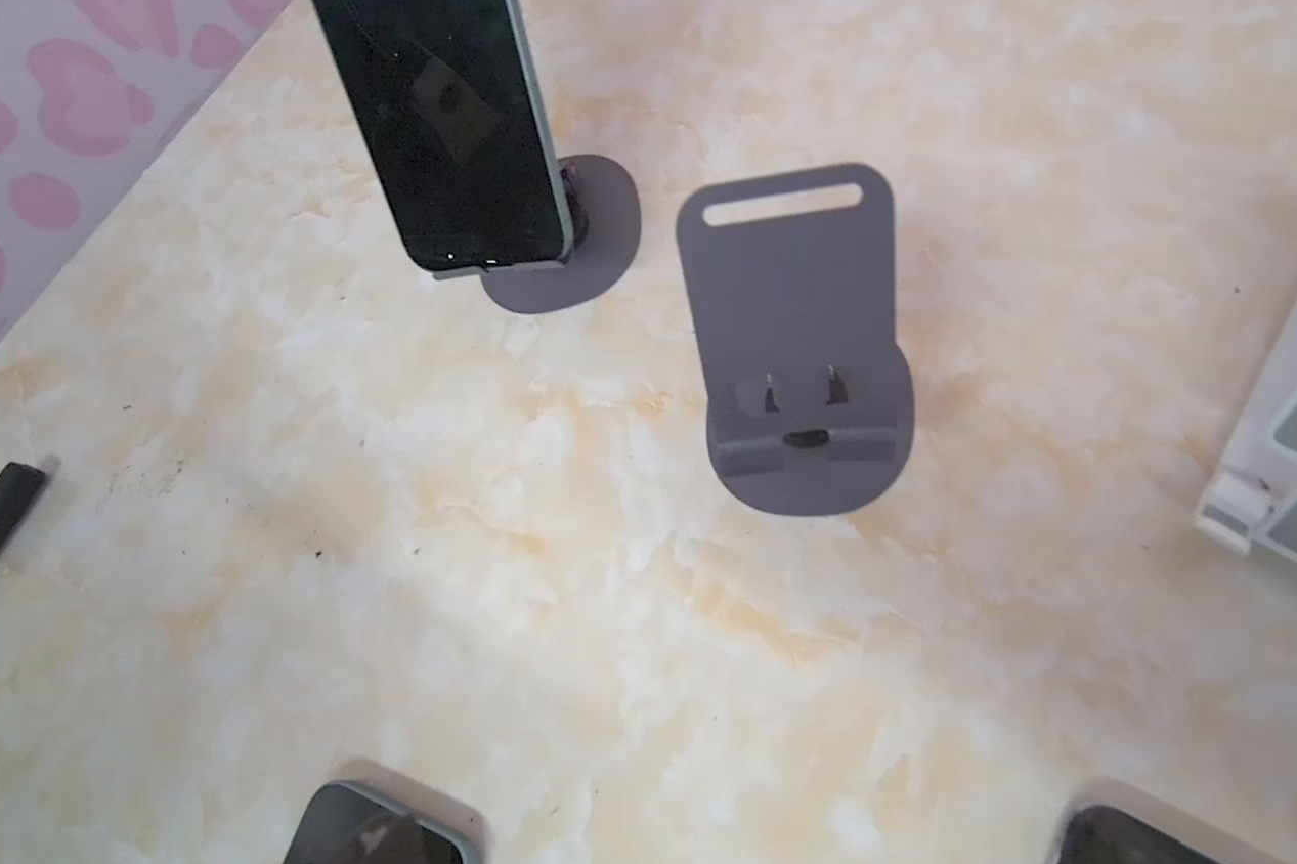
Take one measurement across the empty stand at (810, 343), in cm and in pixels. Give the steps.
Real size ≈ 5.8 cm
Opposite edges: (700, 359), (896, 331)
Apparent size = √((896 - 700)² + (359 - 331)²) = 198 px
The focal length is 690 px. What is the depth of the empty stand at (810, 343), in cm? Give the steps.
Distance = focal length × real size / apparent size = 690 × 5.8 / 198 = 20.2 cm
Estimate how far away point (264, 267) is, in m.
0.362
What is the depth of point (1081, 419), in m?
0.254
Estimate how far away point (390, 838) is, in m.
0.088
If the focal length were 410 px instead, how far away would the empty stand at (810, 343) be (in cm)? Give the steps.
Distance = focal length × real size / apparent size = 410 × 5.8 / 198 = 12.0 cm
